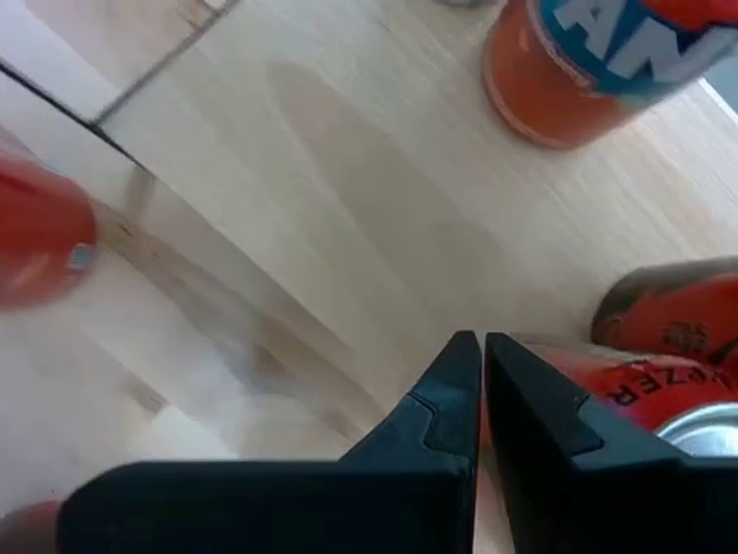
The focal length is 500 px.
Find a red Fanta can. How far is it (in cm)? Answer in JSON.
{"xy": [25, 222], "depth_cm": 16.1}
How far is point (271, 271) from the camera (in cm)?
18.9
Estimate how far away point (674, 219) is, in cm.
22.7
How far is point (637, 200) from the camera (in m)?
0.22
